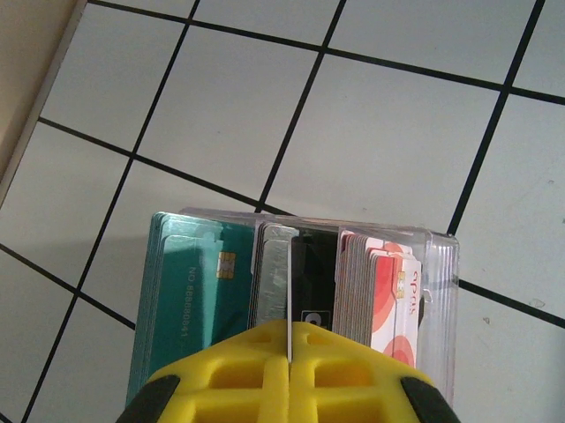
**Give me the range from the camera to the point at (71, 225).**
10 in

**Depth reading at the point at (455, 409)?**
6 in

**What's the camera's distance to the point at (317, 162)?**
8 in

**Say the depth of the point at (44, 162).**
10 in

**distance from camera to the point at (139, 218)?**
9 in

